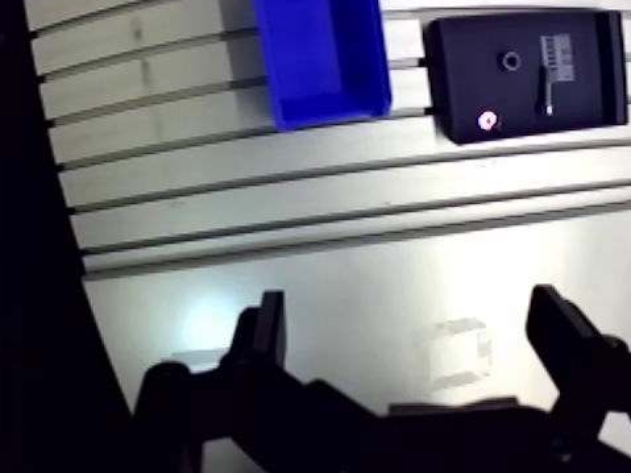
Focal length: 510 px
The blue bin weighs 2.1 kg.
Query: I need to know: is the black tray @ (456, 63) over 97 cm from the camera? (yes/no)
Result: No.
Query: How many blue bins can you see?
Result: one
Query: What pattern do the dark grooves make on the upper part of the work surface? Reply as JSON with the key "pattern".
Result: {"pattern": "parallel stripes"}
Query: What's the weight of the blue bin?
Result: 2.1 kg
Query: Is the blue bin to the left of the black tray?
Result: yes
